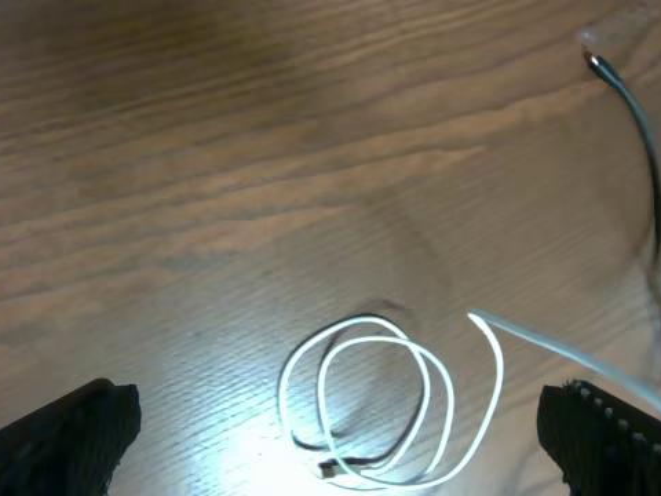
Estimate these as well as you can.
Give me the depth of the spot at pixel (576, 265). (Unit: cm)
31.0 cm from the camera.
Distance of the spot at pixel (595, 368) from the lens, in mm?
About 319 mm.
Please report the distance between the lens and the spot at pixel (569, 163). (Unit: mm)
Close to 306 mm.
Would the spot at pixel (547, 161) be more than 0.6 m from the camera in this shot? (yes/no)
no
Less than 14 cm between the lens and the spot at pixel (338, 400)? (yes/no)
no
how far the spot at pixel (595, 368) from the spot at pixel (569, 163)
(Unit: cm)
Around 15.0 cm.
